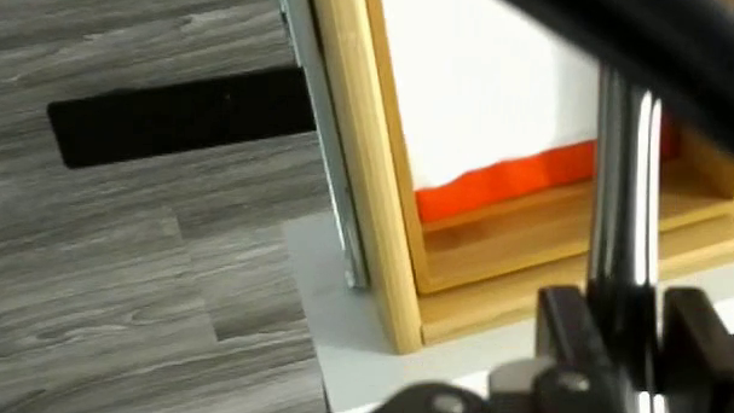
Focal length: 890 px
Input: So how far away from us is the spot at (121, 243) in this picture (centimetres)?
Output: around 117.6 centimetres
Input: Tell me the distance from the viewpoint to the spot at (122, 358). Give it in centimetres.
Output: around 125.0 centimetres
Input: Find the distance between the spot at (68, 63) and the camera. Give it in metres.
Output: around 1.069 metres
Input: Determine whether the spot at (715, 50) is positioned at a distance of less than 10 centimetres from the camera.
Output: yes
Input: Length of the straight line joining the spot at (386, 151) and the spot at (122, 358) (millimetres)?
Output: around 1008 millimetres
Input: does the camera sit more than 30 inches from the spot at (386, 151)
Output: no
